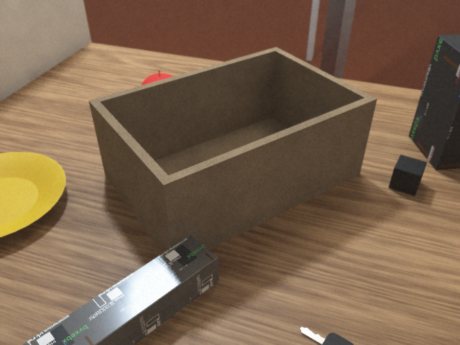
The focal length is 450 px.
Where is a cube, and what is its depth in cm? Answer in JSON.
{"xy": [407, 175], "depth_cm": 58.2}
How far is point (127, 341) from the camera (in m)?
0.414
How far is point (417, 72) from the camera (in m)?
2.869
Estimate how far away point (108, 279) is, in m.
0.485
